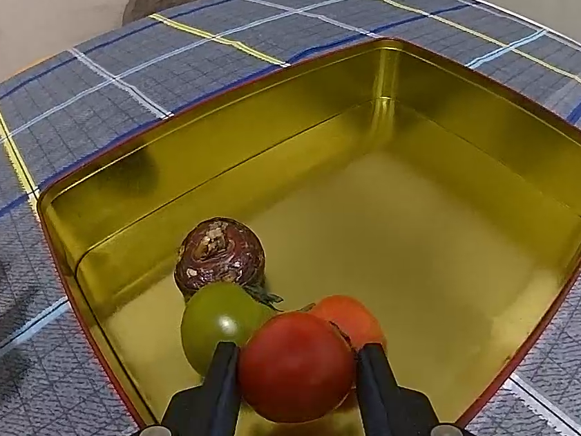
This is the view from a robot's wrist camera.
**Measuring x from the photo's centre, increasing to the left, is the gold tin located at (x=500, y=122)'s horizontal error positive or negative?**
negative

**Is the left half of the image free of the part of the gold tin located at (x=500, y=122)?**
yes

